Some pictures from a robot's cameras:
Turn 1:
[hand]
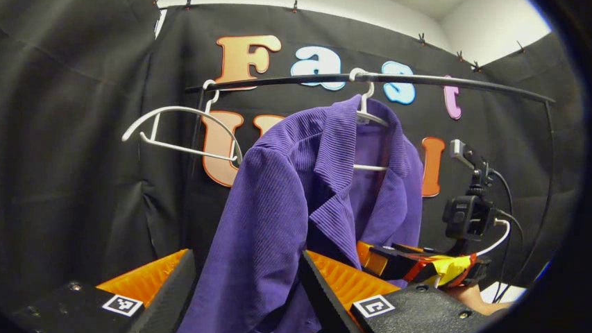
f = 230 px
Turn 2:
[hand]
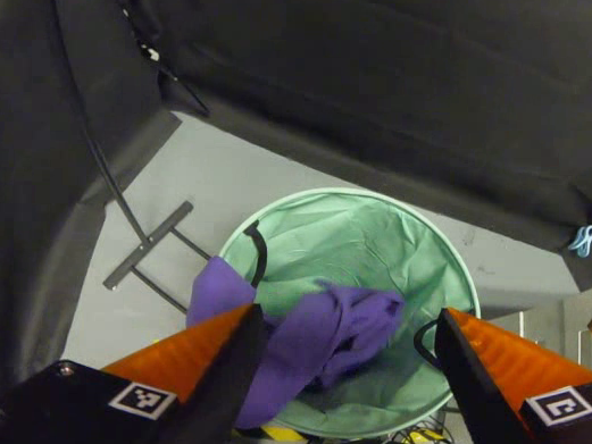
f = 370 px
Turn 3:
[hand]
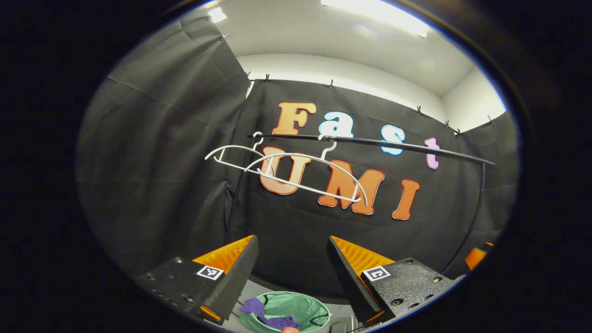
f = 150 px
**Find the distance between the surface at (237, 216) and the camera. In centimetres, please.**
92.3

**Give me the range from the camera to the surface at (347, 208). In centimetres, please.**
74.8

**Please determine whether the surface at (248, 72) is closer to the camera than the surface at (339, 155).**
No

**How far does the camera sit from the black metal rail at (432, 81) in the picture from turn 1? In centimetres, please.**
31.0

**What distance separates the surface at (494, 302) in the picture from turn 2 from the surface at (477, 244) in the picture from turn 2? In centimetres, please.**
20.4

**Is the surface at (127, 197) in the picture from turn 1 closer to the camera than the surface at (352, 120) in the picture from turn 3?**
Yes

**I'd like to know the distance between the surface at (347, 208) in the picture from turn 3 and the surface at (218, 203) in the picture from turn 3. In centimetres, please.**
80.8

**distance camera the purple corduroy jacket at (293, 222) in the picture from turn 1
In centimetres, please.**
23.7

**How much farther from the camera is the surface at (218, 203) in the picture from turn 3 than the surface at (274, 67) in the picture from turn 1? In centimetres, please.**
11.5

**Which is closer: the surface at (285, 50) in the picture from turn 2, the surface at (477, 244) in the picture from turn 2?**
surface at (285, 50) in the picture from turn 2

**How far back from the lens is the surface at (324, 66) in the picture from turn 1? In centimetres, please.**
77.0

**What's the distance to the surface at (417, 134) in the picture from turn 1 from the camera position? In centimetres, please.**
83.9

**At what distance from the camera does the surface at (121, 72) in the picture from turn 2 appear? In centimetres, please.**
72.9

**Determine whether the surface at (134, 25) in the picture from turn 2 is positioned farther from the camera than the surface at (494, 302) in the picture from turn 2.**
No

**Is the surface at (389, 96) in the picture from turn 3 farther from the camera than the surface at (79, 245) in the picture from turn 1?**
Yes

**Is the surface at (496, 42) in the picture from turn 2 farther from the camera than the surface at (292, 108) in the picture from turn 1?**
No

